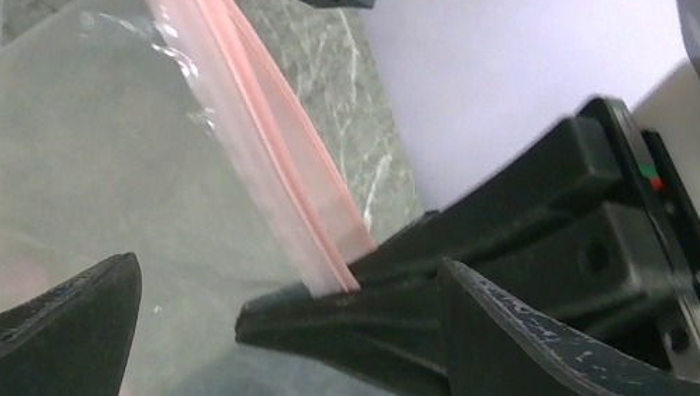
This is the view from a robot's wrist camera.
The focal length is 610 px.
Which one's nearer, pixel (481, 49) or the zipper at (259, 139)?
the zipper at (259, 139)

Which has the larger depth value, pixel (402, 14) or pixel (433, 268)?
pixel (402, 14)

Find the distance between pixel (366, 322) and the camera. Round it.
18 cm

